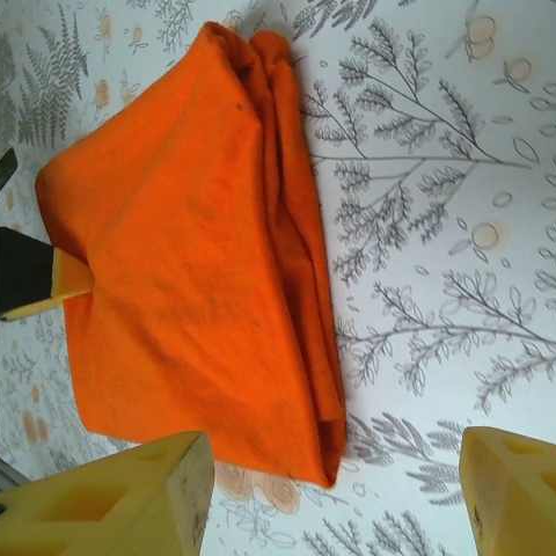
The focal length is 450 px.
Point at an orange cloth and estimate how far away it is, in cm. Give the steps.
Pixel: (184, 202)
Endpoints: (156, 82), (225, 460)
Apparent span = √((225 - 156)² + (460 - 82)²) = 384 px
Physical span ≈ 20.1 cm
Depth = focal length × physical span / apparent span = 450 × 20.1 / 384 = 23.6 cm
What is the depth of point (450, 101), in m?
0.160
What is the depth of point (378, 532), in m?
0.202
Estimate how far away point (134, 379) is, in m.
0.289
